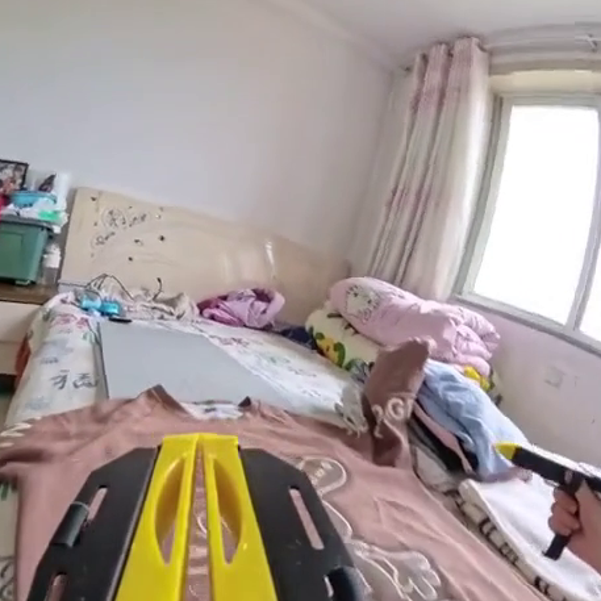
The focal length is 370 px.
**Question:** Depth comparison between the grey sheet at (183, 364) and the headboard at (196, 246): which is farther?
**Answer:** the headboard

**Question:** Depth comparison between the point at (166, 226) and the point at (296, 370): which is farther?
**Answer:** the point at (166, 226)

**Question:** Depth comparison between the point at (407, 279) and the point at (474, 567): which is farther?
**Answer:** the point at (407, 279)

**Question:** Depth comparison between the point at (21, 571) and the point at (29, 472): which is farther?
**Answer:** the point at (29, 472)

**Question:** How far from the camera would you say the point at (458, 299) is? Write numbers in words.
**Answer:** two hundred fifty-six centimetres

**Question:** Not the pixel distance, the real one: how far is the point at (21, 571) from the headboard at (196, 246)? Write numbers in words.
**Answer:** two hundred forty-one centimetres

